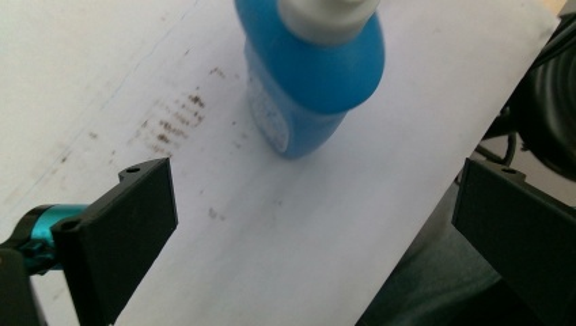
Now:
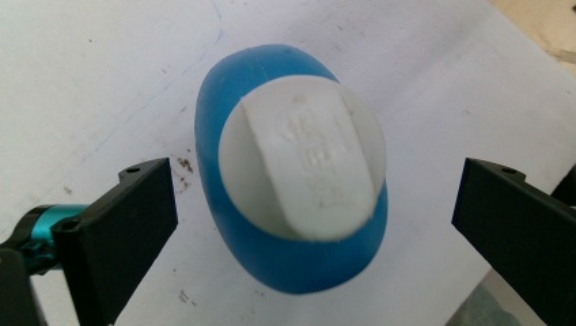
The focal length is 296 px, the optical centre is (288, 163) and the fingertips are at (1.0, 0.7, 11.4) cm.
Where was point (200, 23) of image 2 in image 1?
out of view
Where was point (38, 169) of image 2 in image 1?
[62, 119]
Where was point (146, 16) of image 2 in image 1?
out of view
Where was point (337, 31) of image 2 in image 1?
out of view
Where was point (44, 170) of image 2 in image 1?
[67, 120]
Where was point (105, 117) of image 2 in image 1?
[115, 66]
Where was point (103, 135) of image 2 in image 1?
[117, 82]
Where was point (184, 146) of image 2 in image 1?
[193, 84]
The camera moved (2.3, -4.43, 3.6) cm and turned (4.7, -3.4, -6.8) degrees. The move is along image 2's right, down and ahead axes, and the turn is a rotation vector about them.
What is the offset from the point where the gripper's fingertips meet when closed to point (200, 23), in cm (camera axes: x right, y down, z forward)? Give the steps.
In image 1: out of view, so can't triangulate
Estimated depth ≈ 26.7 cm
Right of the camera = (x − centre x) × depth ÷ focal length = (200 − 288) × 26.7 ÷ 296 = -7.9 cm
Down from the camera = (y − centre y) × depth ÷ focal length = (23 − 163) × 26.7 ÷ 296 = -12.6 cm
From the fingertips = (right, down, depth) − fingertips = (-7.9, -12.6, 26.7) − (1.0, 0.7, 11.4) = (-8.9, -13.3, 15.3) cm
Between the fingers? no
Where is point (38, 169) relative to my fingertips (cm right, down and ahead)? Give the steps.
In image 1: (62, 119)
Lens distortion: small
Corrected for the turn = (62, 119) rotated by (-4.7, 3.4, 6.8) degrees = (96, 121)
Disparity in x = 96 − 38 = 58 px
Pixels from centre = 96 − 288 = -192 px
Depth = (focal length × move right − pixels from centre × move ahead) ÷ disparity = (296 × 2.3 − (-192) × 3.6) ÷ 58 = (680.8 − (-691.2)) ÷ 58 = 1372 ÷ 58 = 23.7 cm
Right of the camera ≈ -20.2 cm
Down from the camera ≈ 0.5 cm
From the fingertips = (right, down, depth) − fingertips = (-20.2, 0.5, 23.7) − (1.0, 0.7, 11.4) = (-21.2, -0.2, 12.3) cm
Between the fingers? no
